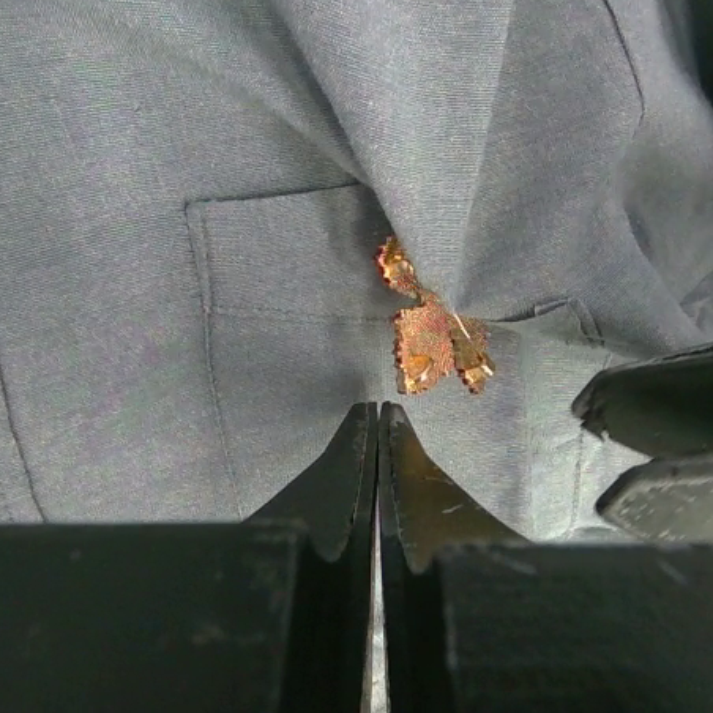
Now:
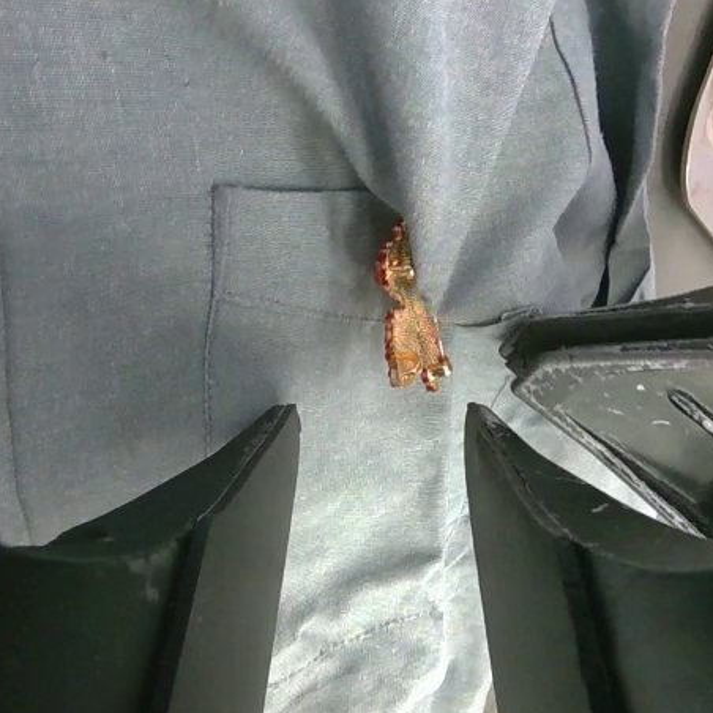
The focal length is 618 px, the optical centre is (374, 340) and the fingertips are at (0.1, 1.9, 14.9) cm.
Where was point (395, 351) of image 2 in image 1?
[403, 354]
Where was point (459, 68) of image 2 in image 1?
[416, 33]
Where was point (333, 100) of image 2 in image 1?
[281, 97]
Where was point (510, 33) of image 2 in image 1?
out of view
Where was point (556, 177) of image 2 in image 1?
[593, 133]
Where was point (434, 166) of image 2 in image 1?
[391, 149]
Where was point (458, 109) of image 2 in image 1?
[421, 80]
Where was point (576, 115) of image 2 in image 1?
[619, 54]
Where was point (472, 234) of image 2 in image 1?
[479, 216]
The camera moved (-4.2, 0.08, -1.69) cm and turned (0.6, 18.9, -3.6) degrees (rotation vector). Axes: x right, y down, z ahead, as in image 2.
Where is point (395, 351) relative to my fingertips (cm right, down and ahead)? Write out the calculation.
In image 1: (403, 354)
Lens distortion: small
Corrected for the turn = (403, 354) rotated by (-0.6, -18.9, 3.6) degrees = (193, 356)
Disparity in x = 193 − 395 = -202 px
Pixels from centre = 193 − 374 = -181 px
Depth = (focal length × move right − pixels from centre × move ahead) / disparity = (618 × (-4.2) − (-181) × (-1.69)) / (-202) = (-2595.6 − 305.89) / (-202) = -2901.49 / (-202) = 14.4 cm
Right of the camera = (x − centre x) × depth / focal length = (395 − 374) × 14.4 / 618 = 0.5 cm
Down from the camera = (y − centre y) × depth / focal length = (351 − 340) × 14.4 / 618 = 0.3 cm
Offset = (right, down, depth) − fingertips = (0.5, 0.3, 14.4) − (0.1, 1.9, 14.9) = (0.4, -1.6, -0.5) cm
Between the fingers? maybe
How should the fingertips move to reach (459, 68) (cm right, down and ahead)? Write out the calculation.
In image 1: (416, 33)
Lens distortion: small
Corrected for the turn = (416, 33) rotated by (-0.6, -18.9, 3.6) degrees = (229, 30)
Disparity in x = 229 − 459 = -230 px
Pixels from centre = 229 − 374 = -145 px
Depth = (focal length × move right − pixels from centre × move ahead) / disparity = (618 × (-4.2) − (-145) × (-1.69)) / (-230) = (-2595.6 − 245.05) / (-230) = -2840.65 / (-230) = 12.4 cm
Right of the camera = (x − centre x) × depth / focal length = (459 − 374) × 12.4 / 618 = 1.7 cm
Down from the camera = (y − centre y) × depth / focal length = (68 − 340) × 12.4 / 618 = -5.5 cm
Offset = (right, down, depth) − fingertips = (1.7, -5.5, 12.4) − (0.1, 1.9, 14.9) = (1.6, -7.4, -2.5) cm
Between the fingers? no
